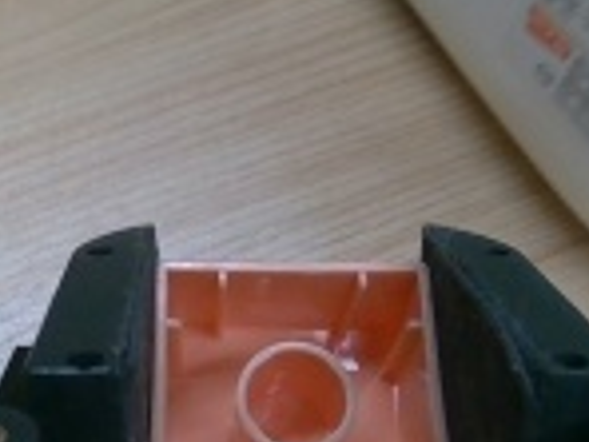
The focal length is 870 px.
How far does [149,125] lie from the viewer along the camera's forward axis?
0.158 meters

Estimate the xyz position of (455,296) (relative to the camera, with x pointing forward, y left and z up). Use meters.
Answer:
(0.093, -0.017, -0.008)

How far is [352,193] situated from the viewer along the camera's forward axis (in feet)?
0.518

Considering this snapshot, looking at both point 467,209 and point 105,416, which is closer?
point 105,416

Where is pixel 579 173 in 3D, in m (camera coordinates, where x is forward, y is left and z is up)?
(0.142, -0.044, 0.007)

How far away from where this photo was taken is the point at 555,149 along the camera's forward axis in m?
0.145

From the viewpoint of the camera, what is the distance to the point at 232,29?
172 millimetres

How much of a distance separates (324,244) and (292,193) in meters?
0.011

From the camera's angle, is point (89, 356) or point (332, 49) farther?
point (332, 49)

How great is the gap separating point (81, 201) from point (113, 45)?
35 millimetres

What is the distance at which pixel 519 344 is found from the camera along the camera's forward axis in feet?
0.261

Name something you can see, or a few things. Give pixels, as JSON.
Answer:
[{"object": "salmon-orange hollow plastic brick", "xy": [296, 412]}]

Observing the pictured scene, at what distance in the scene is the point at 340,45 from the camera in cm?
17.4

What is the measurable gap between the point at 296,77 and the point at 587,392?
0.347 ft

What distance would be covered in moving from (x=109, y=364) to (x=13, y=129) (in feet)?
0.299

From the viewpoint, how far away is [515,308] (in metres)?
0.086

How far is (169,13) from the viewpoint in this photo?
0.172 metres
